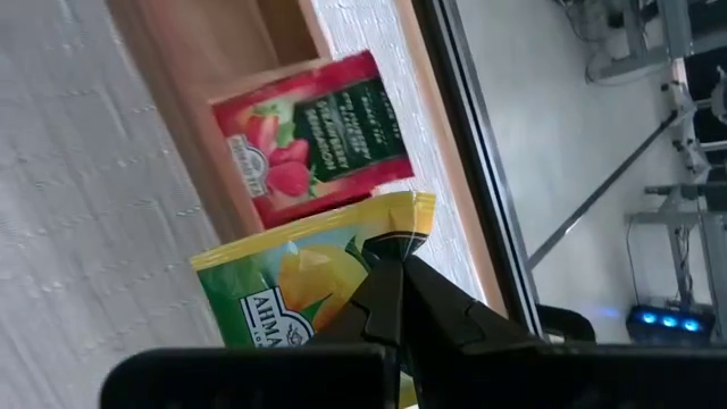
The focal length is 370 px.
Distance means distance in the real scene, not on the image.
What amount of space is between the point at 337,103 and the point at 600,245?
274.1cm

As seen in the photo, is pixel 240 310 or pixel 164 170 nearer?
pixel 240 310

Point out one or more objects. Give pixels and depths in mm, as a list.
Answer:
- red packet (312, 134): 183 mm
- yellow-green tea packet (298, 288): 110 mm

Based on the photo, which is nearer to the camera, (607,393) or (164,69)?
(607,393)

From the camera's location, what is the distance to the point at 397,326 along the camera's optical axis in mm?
65

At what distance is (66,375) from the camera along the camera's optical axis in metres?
0.159

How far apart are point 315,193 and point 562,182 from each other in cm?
225.2

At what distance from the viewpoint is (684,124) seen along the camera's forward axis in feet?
10.874

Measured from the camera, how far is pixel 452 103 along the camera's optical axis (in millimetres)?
326

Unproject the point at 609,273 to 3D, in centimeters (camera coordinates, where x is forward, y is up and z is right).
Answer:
(251.0, -46.1, 164.9)

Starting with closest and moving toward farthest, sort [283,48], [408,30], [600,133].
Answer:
1. [283,48]
2. [408,30]
3. [600,133]

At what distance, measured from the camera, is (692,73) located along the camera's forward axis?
312.5 centimetres

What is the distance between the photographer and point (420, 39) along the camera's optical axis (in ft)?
1.003

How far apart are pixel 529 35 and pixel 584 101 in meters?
0.690

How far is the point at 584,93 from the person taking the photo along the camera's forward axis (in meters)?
2.335

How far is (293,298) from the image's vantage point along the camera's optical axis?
0.360 ft

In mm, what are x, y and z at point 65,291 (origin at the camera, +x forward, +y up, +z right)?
(160, -37, -133)

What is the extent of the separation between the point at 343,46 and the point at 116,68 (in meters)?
0.140
